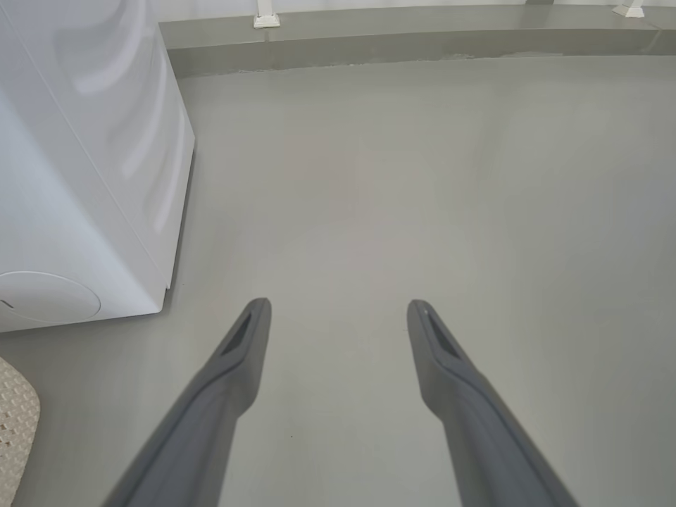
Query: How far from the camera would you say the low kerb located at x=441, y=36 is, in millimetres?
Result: It's roughly 965 millimetres from the lens.
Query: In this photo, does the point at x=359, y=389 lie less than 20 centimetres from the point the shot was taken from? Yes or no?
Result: no
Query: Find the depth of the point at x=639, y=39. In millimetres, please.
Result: Looks like 1025 millimetres.
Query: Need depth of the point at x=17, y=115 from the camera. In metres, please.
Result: Looks like 0.235 metres.
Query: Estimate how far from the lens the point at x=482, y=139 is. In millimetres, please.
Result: Around 742 millimetres.
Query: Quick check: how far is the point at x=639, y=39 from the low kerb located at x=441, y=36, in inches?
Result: My estimate is 23.5 inches.
